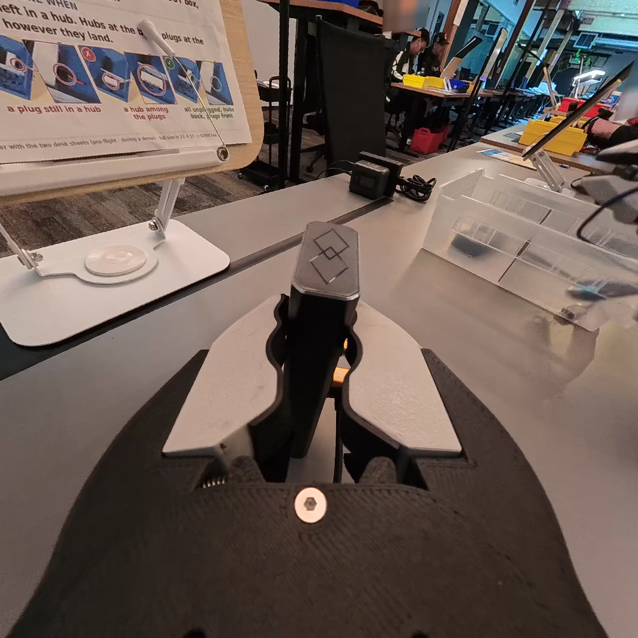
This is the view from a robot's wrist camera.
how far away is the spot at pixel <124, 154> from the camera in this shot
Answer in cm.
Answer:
About 21 centimetres.
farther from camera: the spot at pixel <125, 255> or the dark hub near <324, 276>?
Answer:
That would be the spot at pixel <125, 255>.
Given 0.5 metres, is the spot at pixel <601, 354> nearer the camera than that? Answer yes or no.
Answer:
yes
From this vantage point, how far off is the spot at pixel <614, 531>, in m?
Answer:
0.20 metres from the camera.
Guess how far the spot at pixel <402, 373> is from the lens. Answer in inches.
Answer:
It's 3 inches away.
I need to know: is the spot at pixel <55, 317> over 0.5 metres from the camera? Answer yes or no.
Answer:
no
